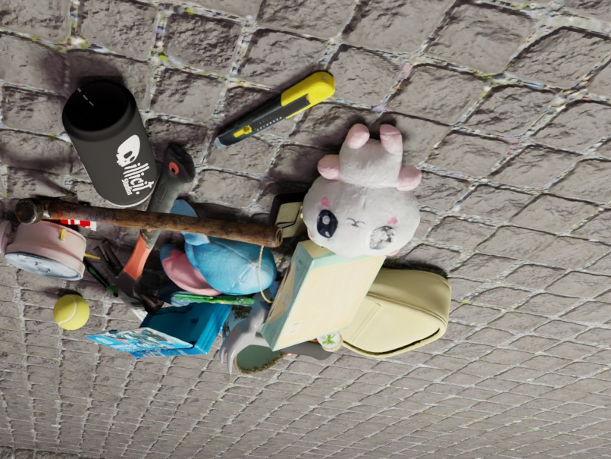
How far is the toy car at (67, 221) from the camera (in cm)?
98.8
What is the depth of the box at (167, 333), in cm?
112.7
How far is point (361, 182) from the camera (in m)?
0.767
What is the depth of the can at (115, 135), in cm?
78.3
